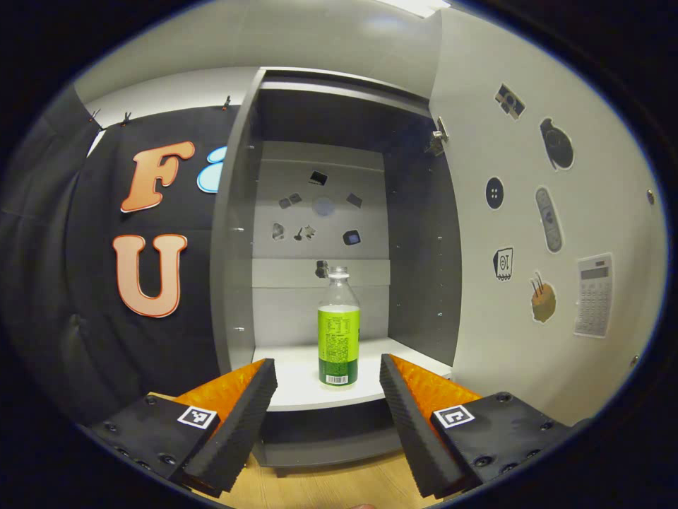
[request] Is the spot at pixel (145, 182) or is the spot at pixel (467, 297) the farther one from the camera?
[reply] The spot at pixel (145, 182)
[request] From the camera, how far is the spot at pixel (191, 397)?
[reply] ~7.3 cm
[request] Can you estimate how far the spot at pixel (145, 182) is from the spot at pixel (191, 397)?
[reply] ~83.7 cm
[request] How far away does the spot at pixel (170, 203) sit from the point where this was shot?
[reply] ~55.0 cm
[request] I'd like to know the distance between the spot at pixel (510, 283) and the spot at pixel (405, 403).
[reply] ~24.0 cm
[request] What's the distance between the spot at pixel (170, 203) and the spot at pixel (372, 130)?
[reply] ~63.9 cm
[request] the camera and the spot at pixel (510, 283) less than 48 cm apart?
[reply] Yes
